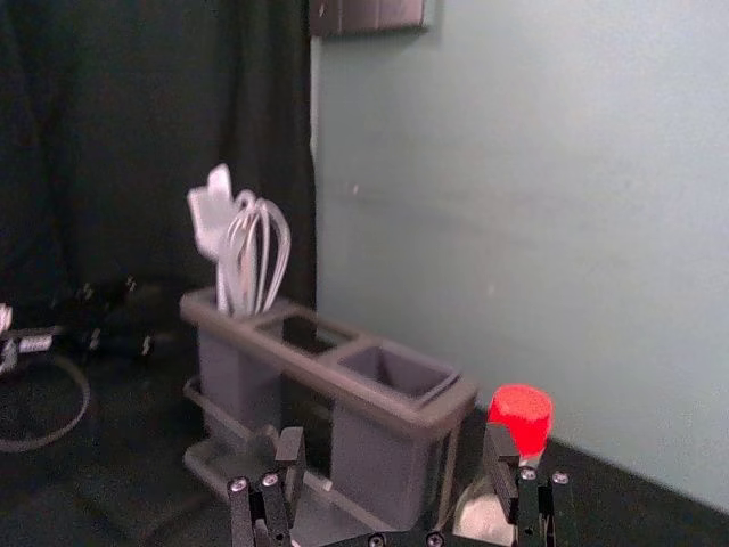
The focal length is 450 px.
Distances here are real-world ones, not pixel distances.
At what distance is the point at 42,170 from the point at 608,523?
88.8 cm

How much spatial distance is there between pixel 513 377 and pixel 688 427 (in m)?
0.266

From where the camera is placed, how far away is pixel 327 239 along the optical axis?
1033 millimetres

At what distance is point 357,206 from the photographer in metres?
0.957

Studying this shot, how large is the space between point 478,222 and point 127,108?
64.9cm

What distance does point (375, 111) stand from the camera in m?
0.877

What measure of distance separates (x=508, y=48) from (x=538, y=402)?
2.116 feet

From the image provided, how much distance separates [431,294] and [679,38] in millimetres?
543

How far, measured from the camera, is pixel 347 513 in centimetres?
28.3

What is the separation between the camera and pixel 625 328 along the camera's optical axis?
27.03 inches

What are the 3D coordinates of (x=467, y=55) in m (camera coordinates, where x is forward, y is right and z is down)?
(0.740, 0.172, -0.364)

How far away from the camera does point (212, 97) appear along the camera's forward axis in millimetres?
854

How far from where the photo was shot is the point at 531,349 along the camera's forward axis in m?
0.787

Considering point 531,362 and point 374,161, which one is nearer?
point 531,362

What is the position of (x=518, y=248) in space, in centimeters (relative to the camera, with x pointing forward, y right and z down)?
(76.3, 26.4, -4.4)

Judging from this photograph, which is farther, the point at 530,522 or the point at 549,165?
the point at 549,165

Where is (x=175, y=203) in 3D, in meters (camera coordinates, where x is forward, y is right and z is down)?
(0.883, -0.371, -0.141)

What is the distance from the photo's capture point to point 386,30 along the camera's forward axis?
2.580ft

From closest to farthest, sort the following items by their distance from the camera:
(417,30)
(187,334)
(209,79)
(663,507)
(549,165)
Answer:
(663,507) → (187,334) → (549,165) → (417,30) → (209,79)

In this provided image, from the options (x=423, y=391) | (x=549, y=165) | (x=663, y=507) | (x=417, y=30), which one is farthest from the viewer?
(x=417, y=30)

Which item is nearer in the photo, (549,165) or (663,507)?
(663,507)

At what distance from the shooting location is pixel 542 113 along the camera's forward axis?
692 mm

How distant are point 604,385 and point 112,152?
92.6cm
